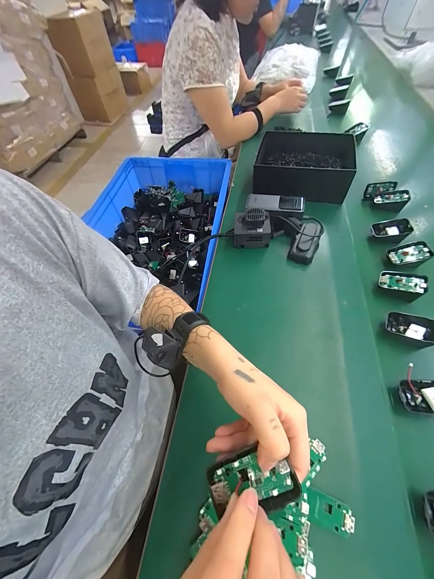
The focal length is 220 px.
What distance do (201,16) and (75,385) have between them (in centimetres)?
95.9

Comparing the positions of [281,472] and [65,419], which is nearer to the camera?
[281,472]

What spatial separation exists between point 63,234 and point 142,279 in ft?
0.429

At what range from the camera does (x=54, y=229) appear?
210mm

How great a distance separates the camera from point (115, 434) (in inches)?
11.78

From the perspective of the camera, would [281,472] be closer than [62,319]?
Yes

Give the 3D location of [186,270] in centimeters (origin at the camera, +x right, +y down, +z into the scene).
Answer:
(-8.9, -5.4, 64.3)

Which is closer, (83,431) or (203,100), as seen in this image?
(83,431)

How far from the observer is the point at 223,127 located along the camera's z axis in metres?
0.793

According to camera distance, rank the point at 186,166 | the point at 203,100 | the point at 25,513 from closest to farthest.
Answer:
the point at 25,513 → the point at 203,100 → the point at 186,166

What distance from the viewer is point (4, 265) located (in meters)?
0.170

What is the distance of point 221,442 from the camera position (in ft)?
0.700

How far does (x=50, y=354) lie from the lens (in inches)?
7.36

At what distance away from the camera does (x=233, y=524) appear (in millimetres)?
144

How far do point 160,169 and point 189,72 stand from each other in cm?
29.2

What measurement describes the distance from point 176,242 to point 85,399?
557mm

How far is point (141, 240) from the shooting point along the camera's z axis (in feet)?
2.422

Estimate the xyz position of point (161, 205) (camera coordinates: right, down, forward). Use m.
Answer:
(-0.199, -0.301, 0.808)

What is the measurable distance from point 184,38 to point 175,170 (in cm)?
34.3

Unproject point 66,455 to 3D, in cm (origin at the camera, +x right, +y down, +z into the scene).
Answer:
(-13.6, 15.0, 20.3)

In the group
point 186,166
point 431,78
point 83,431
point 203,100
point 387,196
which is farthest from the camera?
point 431,78

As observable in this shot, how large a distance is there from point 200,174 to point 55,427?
0.866 m

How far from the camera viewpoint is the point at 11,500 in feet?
0.537
